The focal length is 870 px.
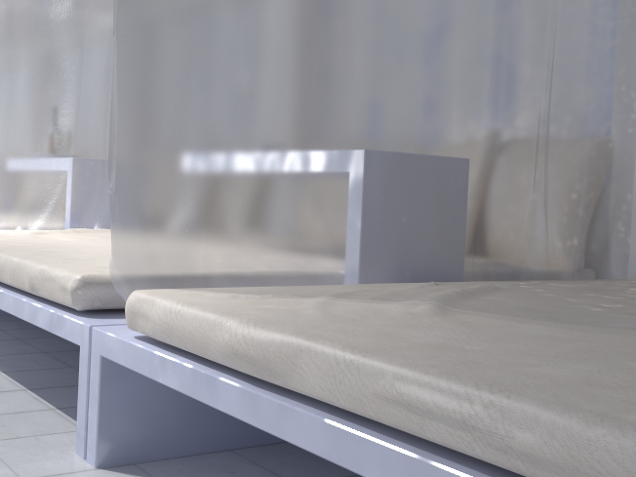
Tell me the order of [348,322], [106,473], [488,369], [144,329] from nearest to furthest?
[488,369] → [348,322] → [144,329] → [106,473]

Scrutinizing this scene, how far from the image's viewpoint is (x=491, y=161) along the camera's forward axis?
2.67 metres

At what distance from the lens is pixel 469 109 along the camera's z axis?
2.59 meters

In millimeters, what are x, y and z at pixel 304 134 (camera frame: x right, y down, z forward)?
(-34, -268, 2216)

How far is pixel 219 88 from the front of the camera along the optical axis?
2.05m

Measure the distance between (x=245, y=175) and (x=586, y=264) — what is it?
144 cm

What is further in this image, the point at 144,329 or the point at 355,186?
the point at 355,186

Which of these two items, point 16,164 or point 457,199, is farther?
point 16,164

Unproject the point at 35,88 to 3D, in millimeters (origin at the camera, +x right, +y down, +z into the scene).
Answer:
(-1330, -707, 3978)

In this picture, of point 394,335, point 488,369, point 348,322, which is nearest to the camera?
point 488,369

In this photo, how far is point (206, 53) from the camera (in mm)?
2036

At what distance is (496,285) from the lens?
7.31 feet

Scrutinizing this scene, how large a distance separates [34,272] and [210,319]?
911 mm

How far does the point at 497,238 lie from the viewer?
270 centimetres

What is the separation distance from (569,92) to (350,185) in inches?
37.3

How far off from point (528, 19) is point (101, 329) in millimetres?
1655

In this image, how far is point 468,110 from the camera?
2.59m

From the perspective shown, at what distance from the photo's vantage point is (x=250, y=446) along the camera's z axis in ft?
6.91

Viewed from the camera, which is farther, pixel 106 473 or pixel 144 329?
pixel 106 473

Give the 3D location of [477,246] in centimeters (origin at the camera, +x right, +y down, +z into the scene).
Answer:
(48, 2, 268)

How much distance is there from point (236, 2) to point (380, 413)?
1249 mm

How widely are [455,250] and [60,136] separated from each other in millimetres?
2264

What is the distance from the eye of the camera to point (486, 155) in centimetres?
267
